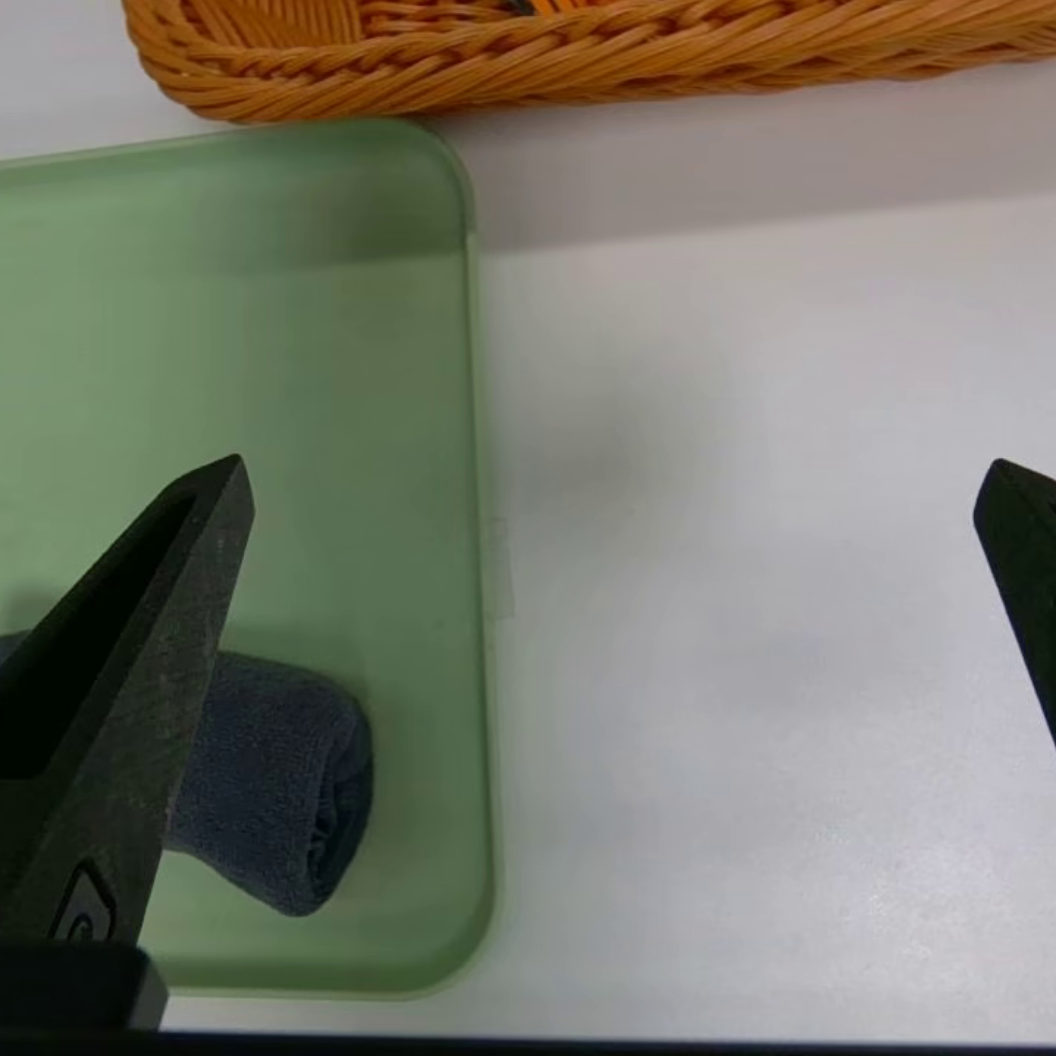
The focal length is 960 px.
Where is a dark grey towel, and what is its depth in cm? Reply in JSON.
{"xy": [268, 815], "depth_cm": 24.8}
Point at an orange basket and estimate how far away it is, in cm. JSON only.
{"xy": [256, 59], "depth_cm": 22.6}
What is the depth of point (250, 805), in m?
0.25
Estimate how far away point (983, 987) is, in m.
0.26
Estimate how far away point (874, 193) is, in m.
0.29
